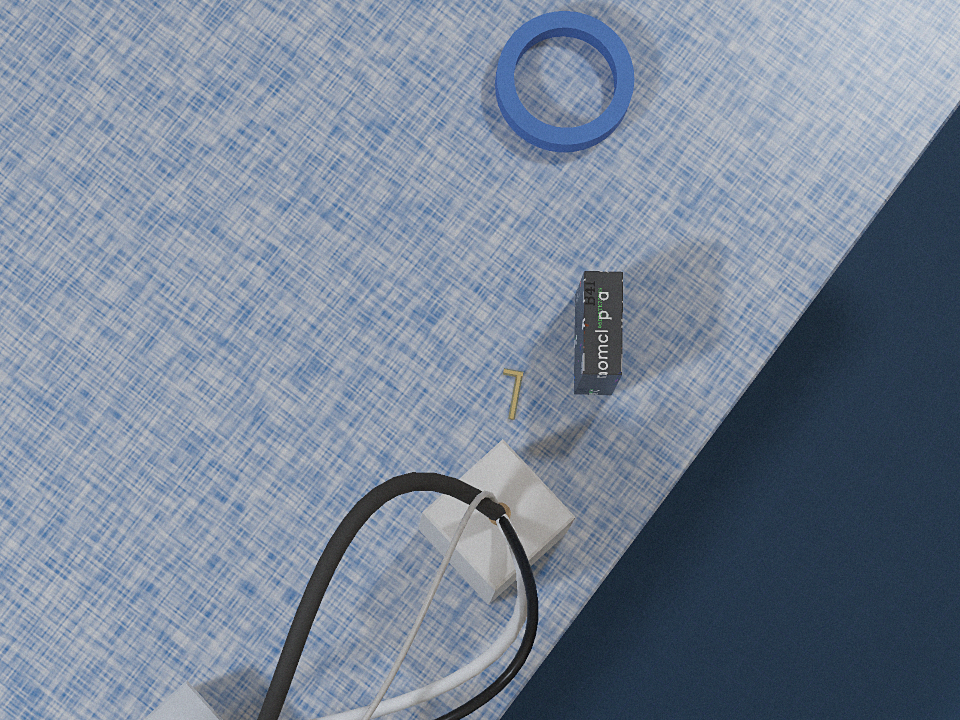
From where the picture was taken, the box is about 233 cm away.
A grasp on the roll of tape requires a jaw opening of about 10 cm.
